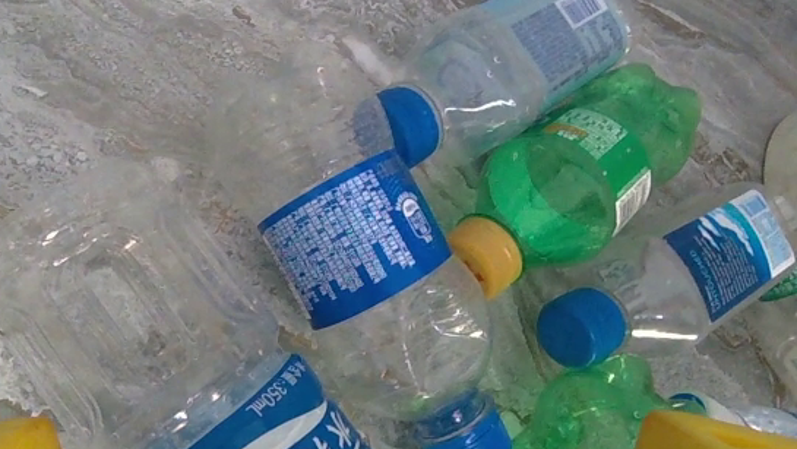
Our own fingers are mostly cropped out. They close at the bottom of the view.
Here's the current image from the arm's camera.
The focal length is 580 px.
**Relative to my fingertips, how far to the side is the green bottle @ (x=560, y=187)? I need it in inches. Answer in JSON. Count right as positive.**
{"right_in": 3.3}

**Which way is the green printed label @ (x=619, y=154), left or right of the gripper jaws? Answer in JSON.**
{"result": "right"}

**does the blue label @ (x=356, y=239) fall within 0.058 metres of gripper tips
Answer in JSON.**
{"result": false}

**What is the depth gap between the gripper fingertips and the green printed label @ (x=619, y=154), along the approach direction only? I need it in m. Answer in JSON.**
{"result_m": 0.155}

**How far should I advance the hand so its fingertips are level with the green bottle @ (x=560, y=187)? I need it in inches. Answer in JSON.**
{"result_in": 5.6}

